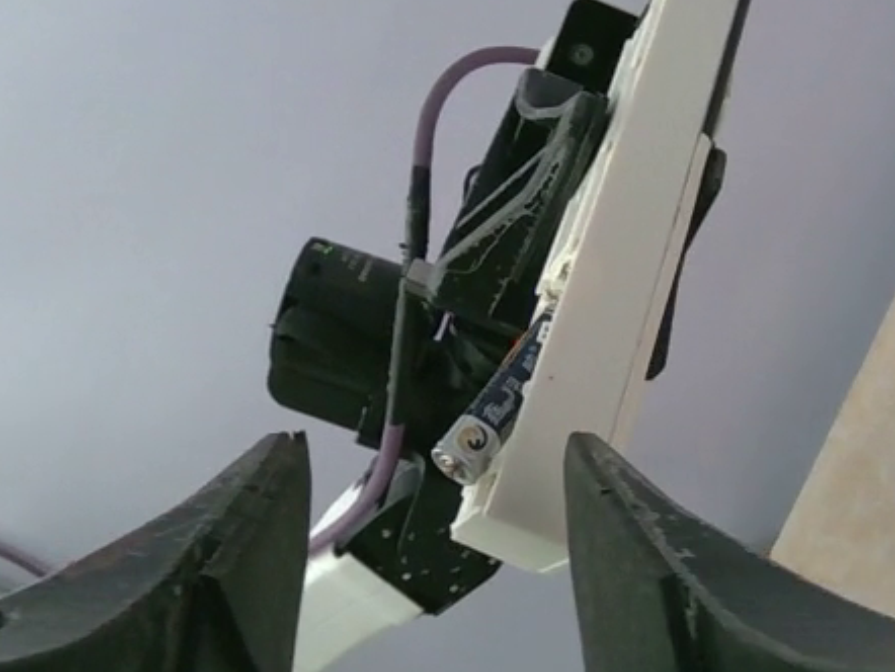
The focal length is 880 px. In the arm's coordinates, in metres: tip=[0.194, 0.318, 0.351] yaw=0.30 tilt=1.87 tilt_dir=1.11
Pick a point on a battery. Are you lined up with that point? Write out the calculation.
Battery: pixel (464, 454)
Spot straight below the gripper: right of the image
Gap right in the image ~ -0.003 m
Gap up in the image ~ 0.021 m
Image right, in the arm's axes = (cos(yaw), sin(yaw)) = (cos(0.30), sin(0.30)) = (0.955, 0.296)
Image up, in the arm's axes = (-sin(yaw), cos(yaw)) = (-0.296, 0.955)
Move = gap right * image right + gap up * image up = -0.003 * (0.955, 0.296) + 0.021 * (-0.296, 0.955) = (-0.009, 0.019) m
New position = tip + move = (0.194, 0.318) + (-0.009, 0.019) = (0.185, 0.337) m
Length of the move = sqrt((-0.009)**2 + 0.019**2) = 0.021 m
Lined up (within 0.02 m)? 0.021 >= 0.02, so no
